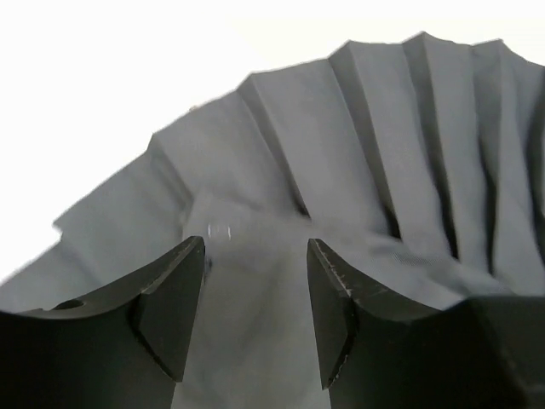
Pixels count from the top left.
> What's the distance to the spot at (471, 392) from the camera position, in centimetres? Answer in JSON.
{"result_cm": 4}
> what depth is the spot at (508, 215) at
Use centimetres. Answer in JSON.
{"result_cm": 28}
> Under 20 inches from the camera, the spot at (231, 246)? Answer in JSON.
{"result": true}
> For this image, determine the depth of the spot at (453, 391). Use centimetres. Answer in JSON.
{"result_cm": 4}
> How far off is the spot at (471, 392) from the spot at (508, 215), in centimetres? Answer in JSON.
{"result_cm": 30}
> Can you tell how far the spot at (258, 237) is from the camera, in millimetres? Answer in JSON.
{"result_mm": 209}
